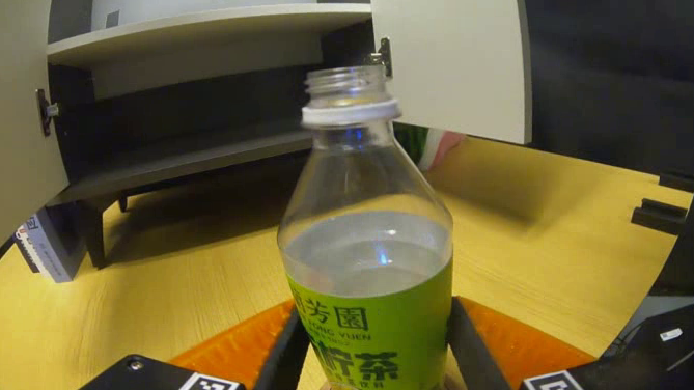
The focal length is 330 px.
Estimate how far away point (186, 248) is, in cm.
39.1
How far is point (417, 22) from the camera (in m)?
0.363
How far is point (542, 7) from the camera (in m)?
0.878
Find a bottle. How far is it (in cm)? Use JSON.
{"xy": [365, 223], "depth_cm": 9.4}
